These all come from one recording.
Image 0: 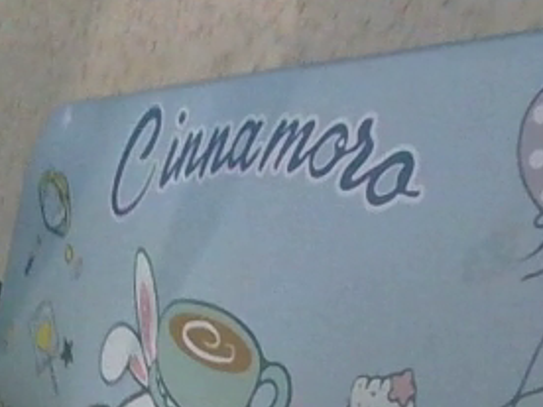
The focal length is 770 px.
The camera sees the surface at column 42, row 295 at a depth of 7 in.
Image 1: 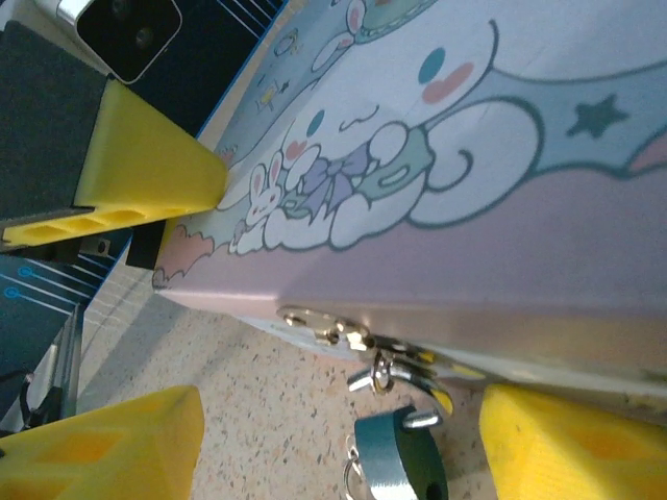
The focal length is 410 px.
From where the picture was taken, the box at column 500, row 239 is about 2 in away.
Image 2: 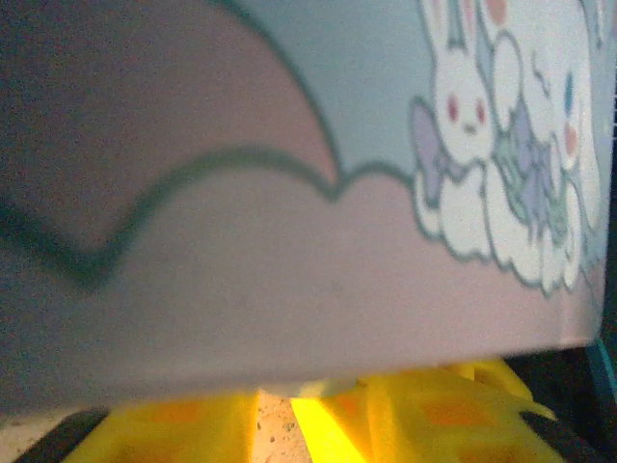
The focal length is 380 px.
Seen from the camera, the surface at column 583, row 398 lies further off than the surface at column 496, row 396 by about 2 in.
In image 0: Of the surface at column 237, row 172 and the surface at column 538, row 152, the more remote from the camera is the surface at column 237, row 172.
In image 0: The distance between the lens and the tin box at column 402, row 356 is 4 in.
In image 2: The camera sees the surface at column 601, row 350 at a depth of 5 in.
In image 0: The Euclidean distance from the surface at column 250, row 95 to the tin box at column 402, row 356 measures 2 in.
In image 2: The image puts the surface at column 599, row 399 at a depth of 4 in.
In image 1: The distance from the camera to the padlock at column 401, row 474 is 4 in.
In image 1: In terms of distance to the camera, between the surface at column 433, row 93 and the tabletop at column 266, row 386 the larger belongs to the tabletop at column 266, row 386.
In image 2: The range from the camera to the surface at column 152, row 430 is 2 in.
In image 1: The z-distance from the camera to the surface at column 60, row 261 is 7 in.
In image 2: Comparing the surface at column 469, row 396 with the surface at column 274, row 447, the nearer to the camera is the surface at column 469, row 396.
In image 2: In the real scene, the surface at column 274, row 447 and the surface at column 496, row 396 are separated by 3 in, point to point.
